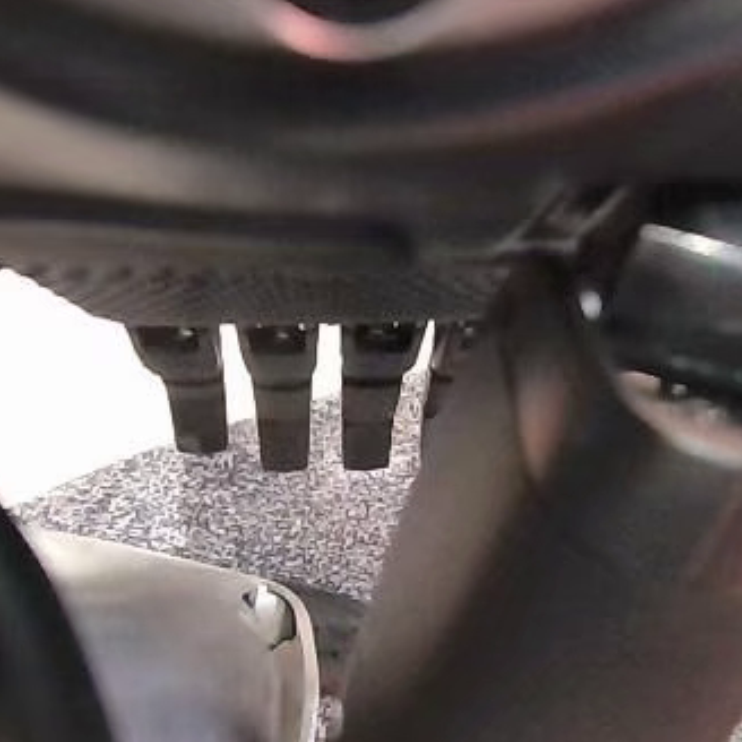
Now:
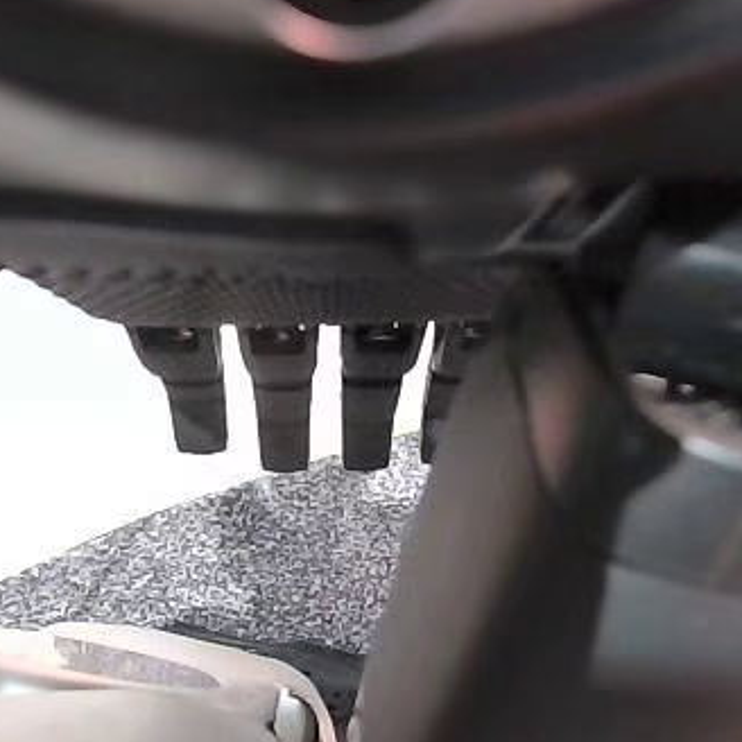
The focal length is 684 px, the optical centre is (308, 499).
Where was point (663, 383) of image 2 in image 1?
on the gripper
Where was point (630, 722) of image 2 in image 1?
on the gripper
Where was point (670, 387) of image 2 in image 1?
on the gripper
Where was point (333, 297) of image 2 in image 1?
on the gripper
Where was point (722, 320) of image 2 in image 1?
on the gripper
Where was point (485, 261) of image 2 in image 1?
on the gripper
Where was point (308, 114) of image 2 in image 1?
on the gripper
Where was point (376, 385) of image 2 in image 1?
on the gripper
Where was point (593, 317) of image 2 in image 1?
on the gripper
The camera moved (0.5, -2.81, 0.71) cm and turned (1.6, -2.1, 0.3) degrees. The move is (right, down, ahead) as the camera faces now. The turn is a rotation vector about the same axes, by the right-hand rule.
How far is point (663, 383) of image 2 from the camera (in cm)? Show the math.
Same point in image 1: it moves with the camera, so can't triangulate
Estimated depth ≈ 5.5 cm
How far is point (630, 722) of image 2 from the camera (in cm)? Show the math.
Same point in image 1: it moves with the camera, so can't triangulate
Estimated depth ≈ 6.3 cm
